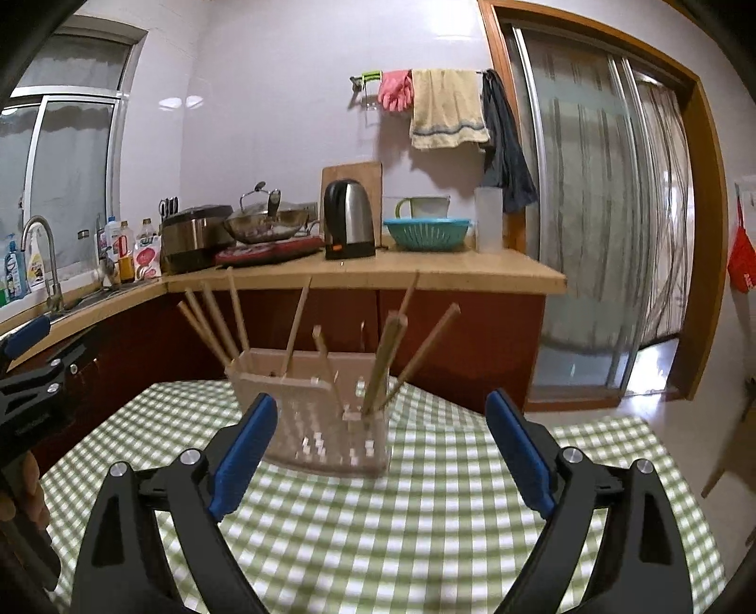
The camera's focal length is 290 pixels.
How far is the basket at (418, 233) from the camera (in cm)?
91.3
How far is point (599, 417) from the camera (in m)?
1.155
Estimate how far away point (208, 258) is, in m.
0.907
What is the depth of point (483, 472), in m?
0.310
